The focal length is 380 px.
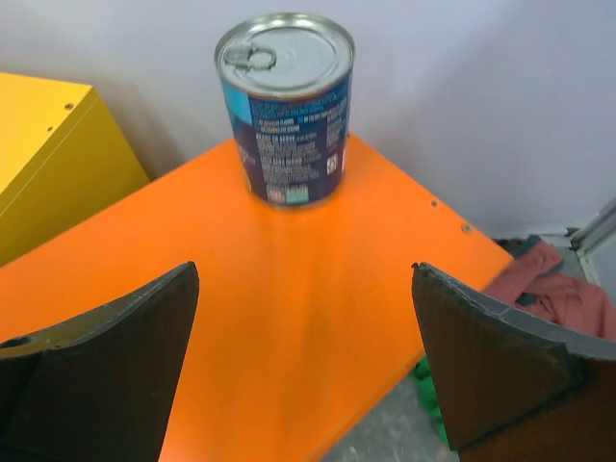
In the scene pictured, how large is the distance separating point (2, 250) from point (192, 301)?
28.6 cm

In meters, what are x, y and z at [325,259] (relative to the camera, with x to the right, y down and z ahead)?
(0.013, 0.020, 0.274)

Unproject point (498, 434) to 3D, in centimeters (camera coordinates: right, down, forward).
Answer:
(4.2, 4.5, 8.3)

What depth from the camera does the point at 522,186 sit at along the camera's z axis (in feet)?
1.90

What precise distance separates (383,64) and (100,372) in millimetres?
416

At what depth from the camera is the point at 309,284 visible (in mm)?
264

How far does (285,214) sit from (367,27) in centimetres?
22.5

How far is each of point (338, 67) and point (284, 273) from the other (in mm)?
140

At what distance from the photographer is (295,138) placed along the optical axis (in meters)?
0.23

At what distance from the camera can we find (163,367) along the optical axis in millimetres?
114

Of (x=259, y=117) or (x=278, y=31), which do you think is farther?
(x=278, y=31)

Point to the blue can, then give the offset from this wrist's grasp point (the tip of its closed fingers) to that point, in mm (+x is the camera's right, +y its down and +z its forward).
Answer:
(286,115), offset (-11, -85, 70)

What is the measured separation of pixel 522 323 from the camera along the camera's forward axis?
0.278ft

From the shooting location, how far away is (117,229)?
11.59 inches

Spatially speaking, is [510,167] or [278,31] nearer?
[278,31]

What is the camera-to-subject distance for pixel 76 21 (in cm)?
39.7

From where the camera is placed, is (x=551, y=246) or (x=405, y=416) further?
(x=551, y=246)

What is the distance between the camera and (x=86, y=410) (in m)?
0.08
